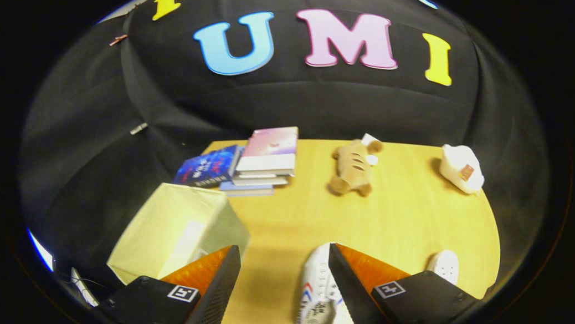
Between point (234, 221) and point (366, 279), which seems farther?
point (234, 221)

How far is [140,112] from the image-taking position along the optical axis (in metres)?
0.75

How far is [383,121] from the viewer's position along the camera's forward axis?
687mm

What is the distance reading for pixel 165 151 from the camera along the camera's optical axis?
0.94 metres

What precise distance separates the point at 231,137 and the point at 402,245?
0.90m

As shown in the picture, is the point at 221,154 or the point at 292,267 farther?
the point at 221,154

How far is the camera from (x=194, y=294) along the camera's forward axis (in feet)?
0.18

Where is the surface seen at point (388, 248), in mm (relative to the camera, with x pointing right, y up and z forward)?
(224, -213, 312)

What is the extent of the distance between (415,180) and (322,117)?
1.516 ft

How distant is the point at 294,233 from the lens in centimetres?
39.7

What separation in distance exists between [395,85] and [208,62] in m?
0.78

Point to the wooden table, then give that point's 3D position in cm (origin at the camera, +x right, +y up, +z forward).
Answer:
(402, 219), at (28.9, -15.9, 36.7)

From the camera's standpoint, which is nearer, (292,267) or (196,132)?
(292,267)

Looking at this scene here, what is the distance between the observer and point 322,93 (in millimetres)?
666

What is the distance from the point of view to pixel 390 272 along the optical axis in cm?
7.9

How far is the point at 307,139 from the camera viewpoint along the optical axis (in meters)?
0.79

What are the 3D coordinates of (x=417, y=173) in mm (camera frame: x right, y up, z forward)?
(436, -33, 495)

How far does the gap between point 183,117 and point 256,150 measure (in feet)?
1.99
